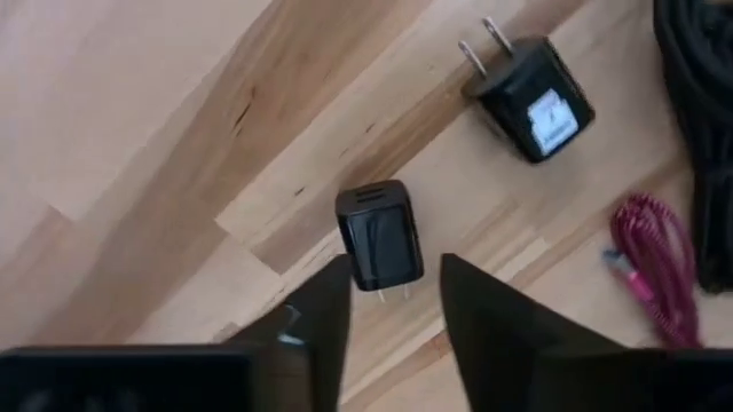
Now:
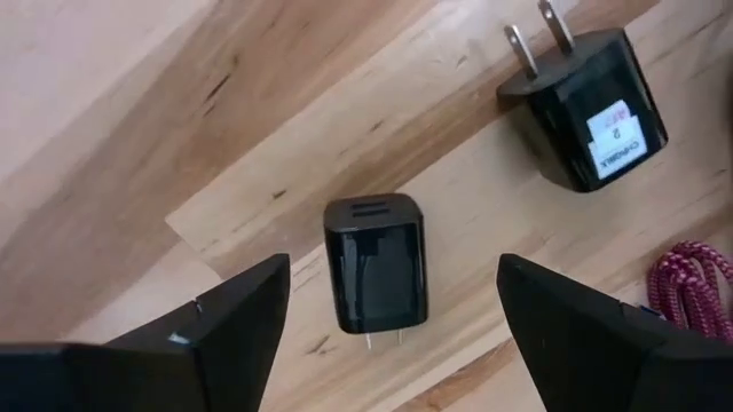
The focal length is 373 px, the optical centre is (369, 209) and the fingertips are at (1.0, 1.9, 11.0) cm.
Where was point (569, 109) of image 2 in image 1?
[514, 101]
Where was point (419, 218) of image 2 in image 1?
[407, 199]
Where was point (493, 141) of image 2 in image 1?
[464, 129]
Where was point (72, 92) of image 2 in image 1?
[135, 131]
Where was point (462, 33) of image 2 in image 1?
[428, 47]
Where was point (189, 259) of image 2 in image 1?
[236, 248]
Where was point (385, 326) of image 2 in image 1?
[392, 283]
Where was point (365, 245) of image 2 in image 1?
[370, 223]
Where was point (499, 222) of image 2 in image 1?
[479, 193]
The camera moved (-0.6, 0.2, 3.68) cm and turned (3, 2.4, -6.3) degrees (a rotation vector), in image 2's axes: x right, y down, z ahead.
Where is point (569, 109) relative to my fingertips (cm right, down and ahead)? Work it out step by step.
Same point in image 1: (514, 101)
Lens distortion: small
With the camera's turn undone = (514, 101) rotated by (-3, -2.4, 6.3) degrees = (504, 138)
Shift in x = 504 - 569 = -65 px
Pixels from centre = 504 - 369 = 135 px
Depth = (focal length * move right - pixels from centre * move ahead) / shift = (373 * (-0.6) - 135 * 3.68) / (-65) = (-223.8 - 496.8) / (-65) = -720.6 / (-65) = 11.1 cm
Right of the camera = (x - centre x) * depth / focal length = (569 - 369) * 11.1 / 373 = 6.0 cm
Down from the camera = (y - centre y) * depth / focal length = (109 - 209) * 11.1 / 373 = -3.0 cm
From the fingertips = (right, down, depth) - fingertips = (6.0, -3.0, 11.1) - (1.0, 1.9, 11.0) = (5.0, -4.9, 0.1) cm
Between the fingers? no
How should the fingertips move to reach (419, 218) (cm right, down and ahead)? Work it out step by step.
Same point in image 1: (407, 199)
Lens distortion: small
With the camera's turn undone = (407, 199) rotated by (-3, -2.4, 6.3) degrees = (391, 222)
Shift in x = 391 - 419 = -28 px
Pixels from centre = 391 - 369 = 22 px
Depth = (focal length * move right - pixels from centre * move ahead) / shift = (373 * (-0.6) - 22 * 3.68) / (-28) = (-223.8 - 80.96) / (-28) = -304.76 / (-28) = 10.9 cm
Right of the camera = (x - centre x) * depth / focal length = (419 - 369) * 10.9 / 373 = 1.5 cm
Down from the camera = (y - centre y) * depth / focal length = (218 - 209) * 10.9 / 373 = 0.3 cm
From the fingertips = (right, down, depth) - fingertips = (1.5, 0.3, 10.9) - (1.0, 1.9, 11.0) = (0.5, -1.6, -0.1) cm
Between the fingers? maybe
